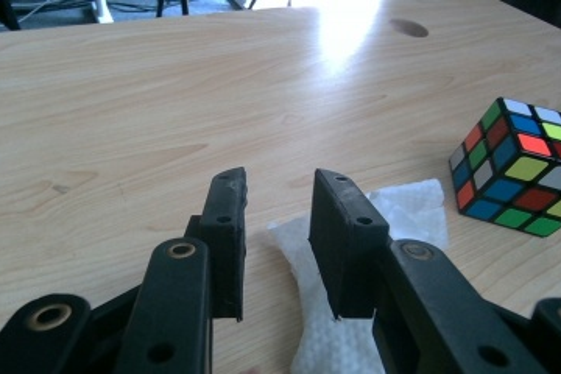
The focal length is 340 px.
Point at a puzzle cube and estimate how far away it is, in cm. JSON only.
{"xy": [515, 159], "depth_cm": 18.1}
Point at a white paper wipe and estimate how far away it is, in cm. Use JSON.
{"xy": [338, 351], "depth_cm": 12.9}
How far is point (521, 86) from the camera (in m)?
0.347
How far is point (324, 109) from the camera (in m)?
0.278
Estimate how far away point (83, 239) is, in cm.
17.6
